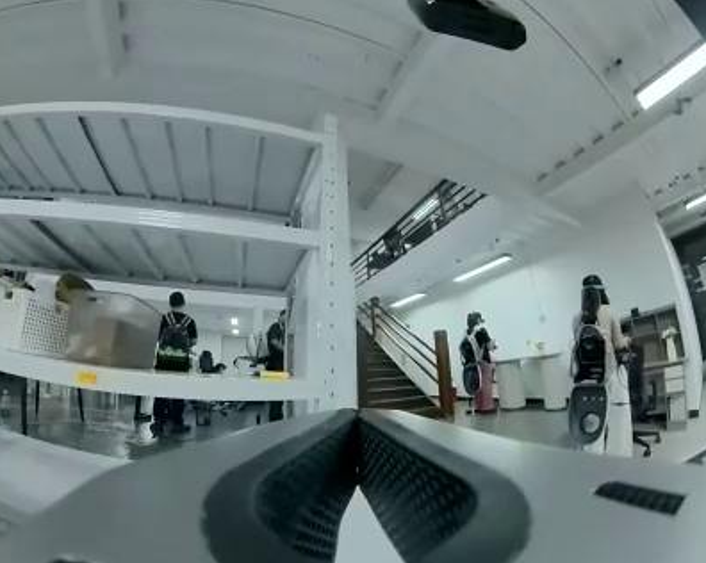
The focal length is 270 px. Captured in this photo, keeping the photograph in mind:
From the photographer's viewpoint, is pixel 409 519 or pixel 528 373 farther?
pixel 528 373

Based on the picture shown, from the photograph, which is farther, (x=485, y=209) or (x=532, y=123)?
(x=485, y=209)

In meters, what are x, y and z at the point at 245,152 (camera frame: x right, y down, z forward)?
(-0.420, -0.505, 0.949)

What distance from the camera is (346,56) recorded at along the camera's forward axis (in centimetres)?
145.4

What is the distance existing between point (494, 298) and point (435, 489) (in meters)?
4.709

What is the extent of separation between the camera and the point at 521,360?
3.479 m

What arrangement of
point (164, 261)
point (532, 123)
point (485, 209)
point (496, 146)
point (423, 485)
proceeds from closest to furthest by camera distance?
point (423, 485) < point (164, 261) < point (532, 123) < point (496, 146) < point (485, 209)

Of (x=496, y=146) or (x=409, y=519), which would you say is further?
(x=496, y=146)

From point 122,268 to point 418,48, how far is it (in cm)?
199.6

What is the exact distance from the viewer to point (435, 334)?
3.852 meters

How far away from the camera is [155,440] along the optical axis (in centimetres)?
204.6

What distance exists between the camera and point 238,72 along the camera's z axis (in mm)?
1488

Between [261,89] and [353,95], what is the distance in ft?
2.176

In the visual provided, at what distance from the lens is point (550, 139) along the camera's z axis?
200.8cm

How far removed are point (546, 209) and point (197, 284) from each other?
3452mm

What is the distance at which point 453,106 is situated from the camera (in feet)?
5.919

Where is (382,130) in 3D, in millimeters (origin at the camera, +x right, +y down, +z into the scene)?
(218, -1122, 1841)

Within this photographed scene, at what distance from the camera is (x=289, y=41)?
132.9 centimetres

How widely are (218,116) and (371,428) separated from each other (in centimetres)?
103.6

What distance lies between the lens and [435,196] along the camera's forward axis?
4.512 m

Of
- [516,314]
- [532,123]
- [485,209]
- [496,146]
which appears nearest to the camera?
[532,123]

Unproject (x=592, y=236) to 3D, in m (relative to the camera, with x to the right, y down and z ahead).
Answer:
(3.195, -0.609, 2.868)

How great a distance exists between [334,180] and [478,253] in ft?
13.576
